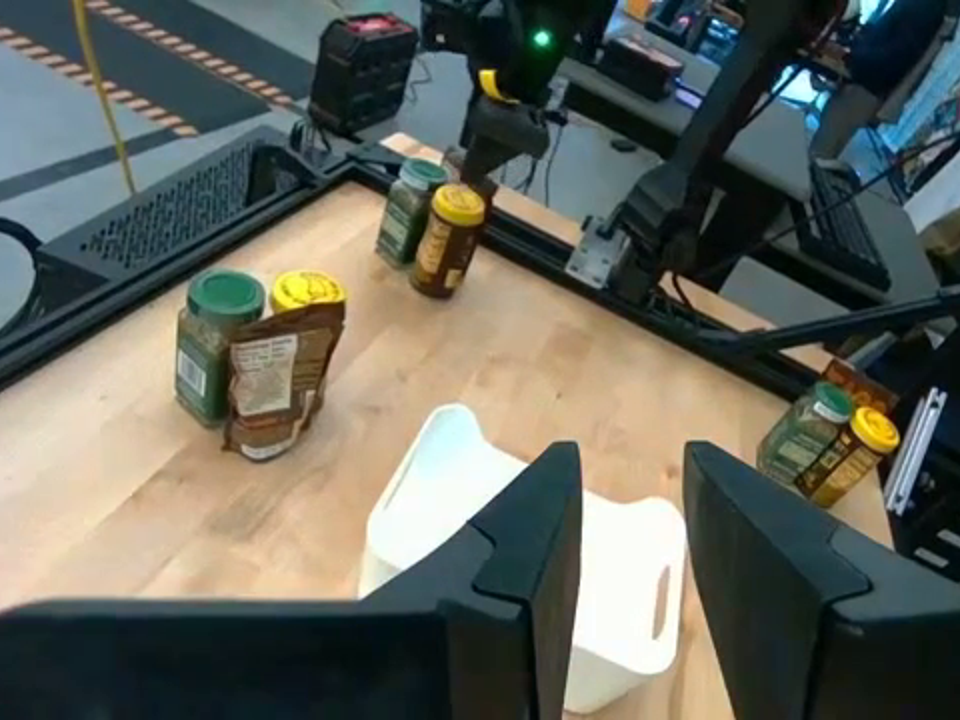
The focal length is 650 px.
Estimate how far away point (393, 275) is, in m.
0.671
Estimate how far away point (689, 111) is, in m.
1.044
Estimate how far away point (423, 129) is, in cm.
285.7
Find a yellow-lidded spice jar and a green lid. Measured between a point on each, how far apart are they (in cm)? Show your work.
Yellow-lidded spice jar: pixel (447, 251), depth ≈ 63.4 cm
Green lid: pixel (229, 293), depth ≈ 40.9 cm
Offset in the image plane ≈ 11.7 cm
Depth offset = 63.4 − 40.9 = 22.5 cm
Distance = √(offset in the image plane² + depth offset²) = √(11.7² + 22.5²) = 25.4 cm
